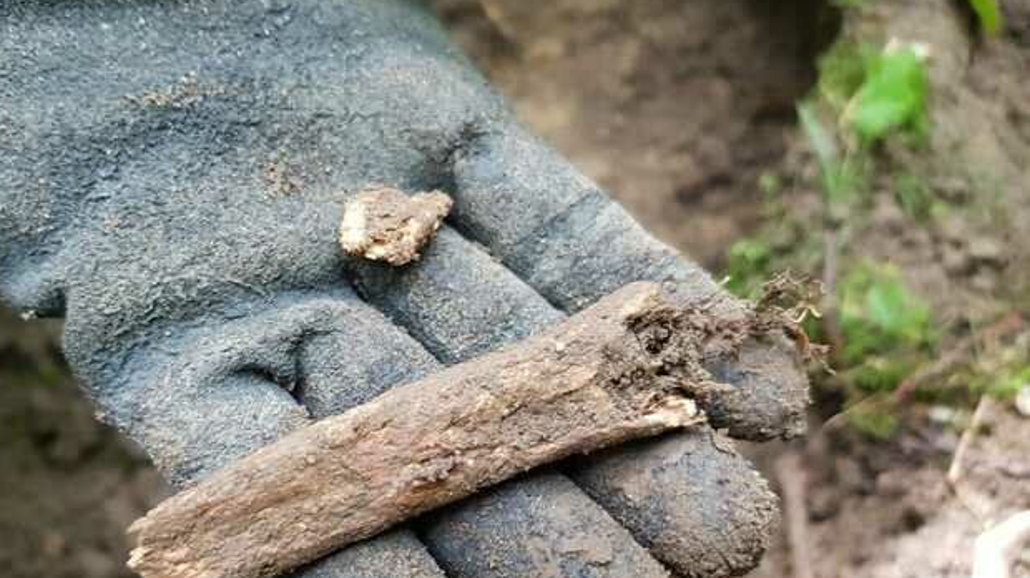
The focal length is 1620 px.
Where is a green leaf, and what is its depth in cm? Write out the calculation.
Pixel: (889, 95)
Endpoints: (863, 142), (914, 52)
Apparent size = sqrt((914 - 863)^2 + (142 - 52)^2) = 103 px
Physical size ≈ 2.5 cm
Distance from the camera = focal length * physical size / apparent size = 1620 * 2.5 / 103 = 39.3 cm
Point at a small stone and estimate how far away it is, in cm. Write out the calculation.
Pixel: (391, 223)
Endpoints: (339, 236), (452, 206)
Apparent size = sqrt((452 - 339)^2 + (236 - 206)^2) = 117 px
Physical size ≈ 2.3 cm
Distance from the camera = focal length * physical size / apparent size = 1620 * 2.3 / 117 = 31.8 cm
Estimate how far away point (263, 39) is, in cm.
33.3
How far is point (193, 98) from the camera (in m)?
0.324
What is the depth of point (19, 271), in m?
0.319
